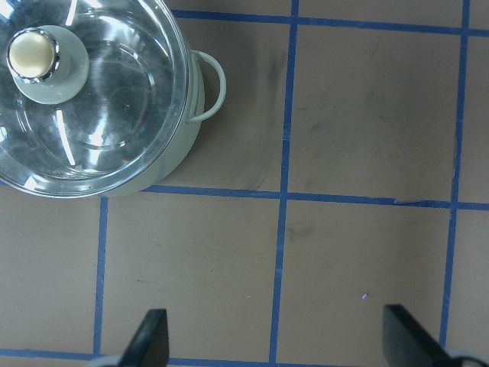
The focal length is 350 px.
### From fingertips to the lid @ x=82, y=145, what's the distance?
approximately 30.8 cm

